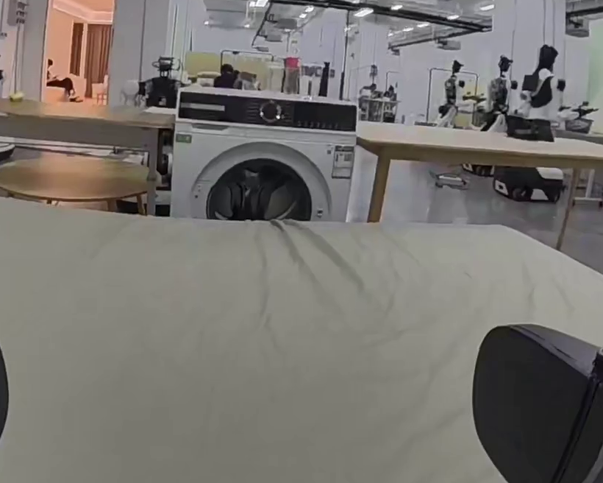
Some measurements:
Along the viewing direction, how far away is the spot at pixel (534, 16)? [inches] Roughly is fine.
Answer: Roughly 208 in.
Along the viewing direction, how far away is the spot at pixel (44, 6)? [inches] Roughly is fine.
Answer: Roughly 186 in.
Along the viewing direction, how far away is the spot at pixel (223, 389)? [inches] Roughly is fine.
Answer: Roughly 16 in.
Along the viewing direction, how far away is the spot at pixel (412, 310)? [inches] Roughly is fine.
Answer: Roughly 24 in.
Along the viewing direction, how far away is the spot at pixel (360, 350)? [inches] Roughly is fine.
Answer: Roughly 20 in.
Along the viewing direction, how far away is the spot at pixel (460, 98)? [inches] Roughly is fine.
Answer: Roughly 241 in.
